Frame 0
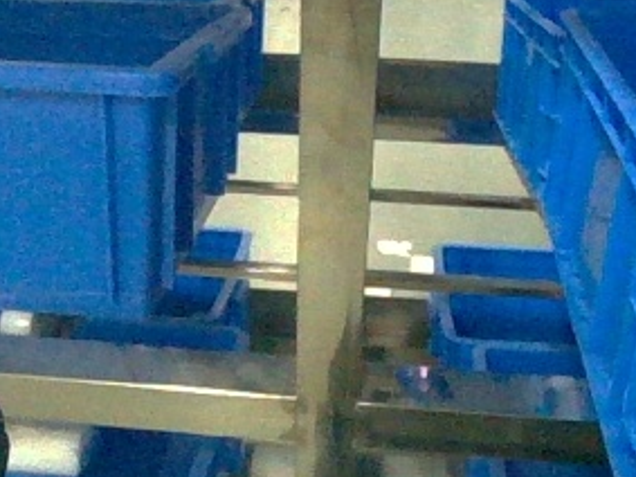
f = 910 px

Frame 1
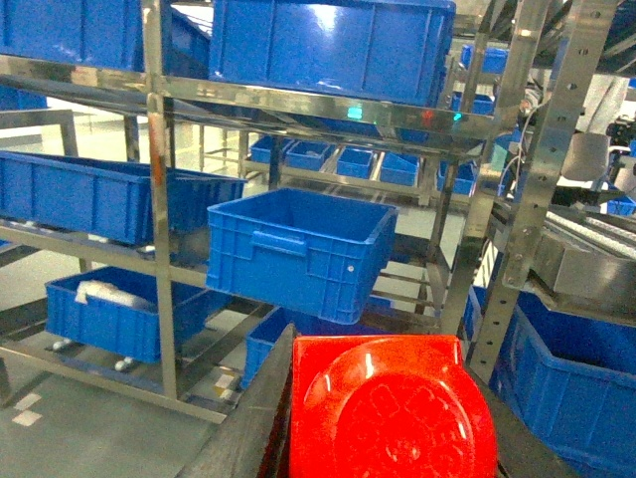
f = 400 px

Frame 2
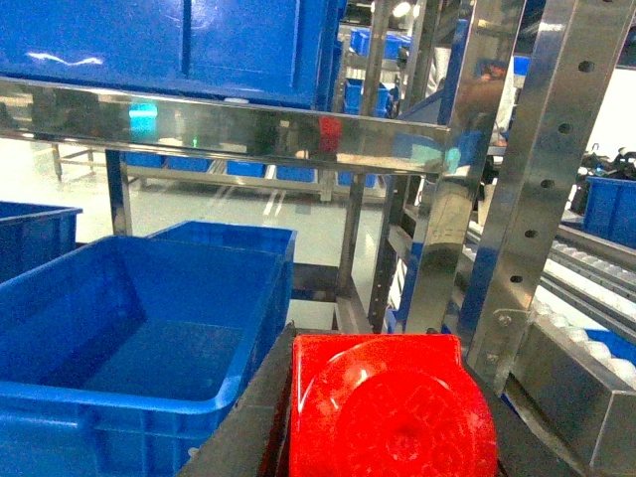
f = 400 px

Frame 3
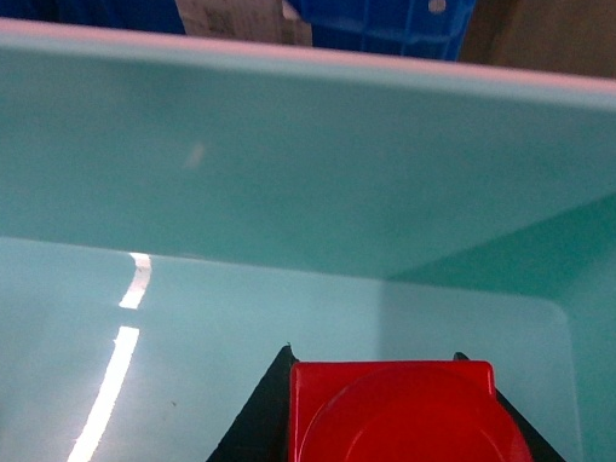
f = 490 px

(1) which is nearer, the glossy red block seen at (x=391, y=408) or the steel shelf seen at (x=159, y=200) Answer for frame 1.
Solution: I'd say the glossy red block.
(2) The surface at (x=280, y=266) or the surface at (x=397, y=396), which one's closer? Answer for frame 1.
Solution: The surface at (x=397, y=396) is nearer the lens.
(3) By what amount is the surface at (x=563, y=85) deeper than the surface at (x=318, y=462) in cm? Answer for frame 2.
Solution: Approximately 28.0 centimetres.
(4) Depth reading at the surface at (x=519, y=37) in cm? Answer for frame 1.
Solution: Somewhere near 61.9 centimetres.
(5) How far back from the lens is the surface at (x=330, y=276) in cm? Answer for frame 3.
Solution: 19.1 centimetres from the camera.
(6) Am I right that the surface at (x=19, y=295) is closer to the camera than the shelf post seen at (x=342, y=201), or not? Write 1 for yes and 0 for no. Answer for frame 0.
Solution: 0
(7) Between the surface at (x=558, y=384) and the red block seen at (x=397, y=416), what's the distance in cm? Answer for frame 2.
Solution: roughly 39.3 centimetres
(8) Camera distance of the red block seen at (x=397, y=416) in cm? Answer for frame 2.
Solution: The depth is 6.3 centimetres.
